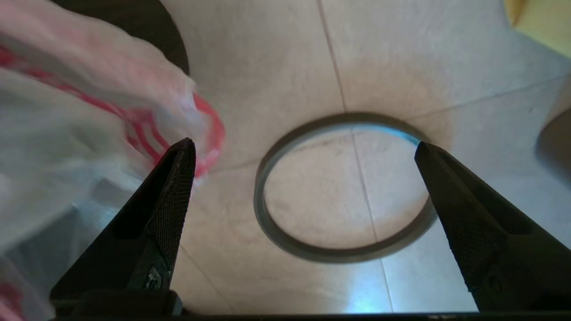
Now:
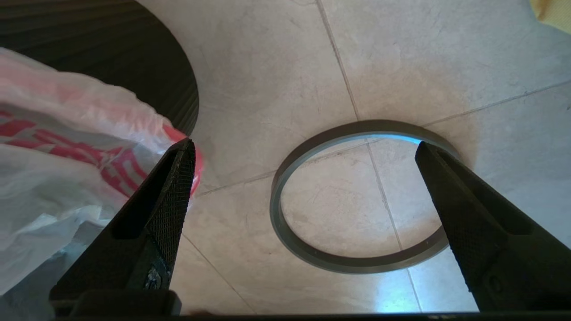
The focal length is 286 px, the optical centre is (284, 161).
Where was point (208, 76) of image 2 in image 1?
[200, 57]
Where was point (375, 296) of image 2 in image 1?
[349, 287]
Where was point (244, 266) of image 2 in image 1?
[222, 256]
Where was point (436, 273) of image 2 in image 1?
[408, 264]
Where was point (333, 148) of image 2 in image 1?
[320, 138]
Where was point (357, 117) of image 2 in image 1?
[344, 108]
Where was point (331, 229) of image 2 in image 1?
[311, 219]
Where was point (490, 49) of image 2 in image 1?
[469, 51]
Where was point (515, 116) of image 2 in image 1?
[486, 115]
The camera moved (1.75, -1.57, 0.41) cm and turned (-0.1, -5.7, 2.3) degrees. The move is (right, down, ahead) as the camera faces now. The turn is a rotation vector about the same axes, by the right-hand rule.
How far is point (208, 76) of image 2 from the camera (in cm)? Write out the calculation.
In image 1: (200, 57)
Lens distortion: small
Without the rotation = (200, 57) rotated by (0.1, 5.7, -2.3) degrees = (226, 62)
Disparity in x = 226 - 208 = 18 px
Pixels from centre = 226 - 284 = -58 px
Depth = (focal length * move right - pixels from centre * move ahead) / disparity = (286 * 1.75 - (-58) * 0.41) / 18 = (500.5 - (-23.78)) / 18 = 524.28 / 18 = 29.1 cm
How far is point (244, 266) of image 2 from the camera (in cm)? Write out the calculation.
In image 1: (222, 256)
Lens distortion: small
Without the rotation = (222, 256) rotated by (0.1, 5.7, -2.3) degrees = (255, 256)
Disparity in x = 255 - 244 = 11 px
Pixels from centre = 255 - 284 = -29 px
Depth = (focal length * move right - pixels from centre * move ahead) / disparity = (286 * 1.75 - (-29) * 0.41) / 11 = (500.5 - (-11.89)) / 11 = 512.39 / 11 = 46.6 cm
